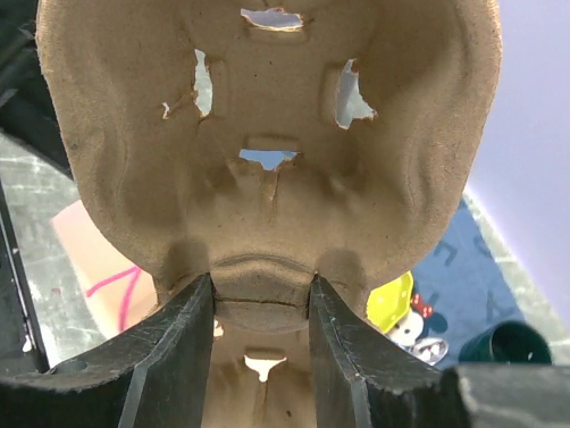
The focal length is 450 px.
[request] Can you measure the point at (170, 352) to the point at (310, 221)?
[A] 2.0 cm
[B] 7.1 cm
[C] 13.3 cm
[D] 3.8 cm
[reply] [B]
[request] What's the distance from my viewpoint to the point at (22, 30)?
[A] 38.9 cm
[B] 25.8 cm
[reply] [B]
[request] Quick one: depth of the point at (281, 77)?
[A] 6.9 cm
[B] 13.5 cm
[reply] [B]
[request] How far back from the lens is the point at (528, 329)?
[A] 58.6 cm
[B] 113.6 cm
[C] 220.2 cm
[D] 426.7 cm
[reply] [A]
